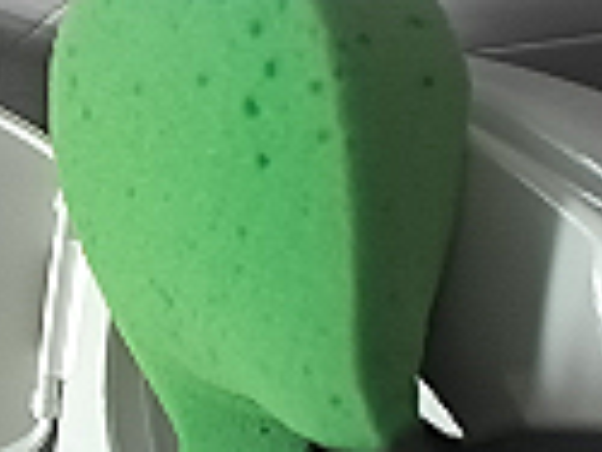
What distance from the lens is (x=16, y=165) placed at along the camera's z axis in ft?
1.162

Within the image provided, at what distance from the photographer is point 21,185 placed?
35.9cm

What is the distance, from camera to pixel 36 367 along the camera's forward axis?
14.86 inches

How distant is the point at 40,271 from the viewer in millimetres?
376

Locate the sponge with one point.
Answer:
(248,228)

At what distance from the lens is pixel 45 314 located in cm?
37.5

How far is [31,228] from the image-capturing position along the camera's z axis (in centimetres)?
36.8

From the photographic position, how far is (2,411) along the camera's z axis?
36.5 cm
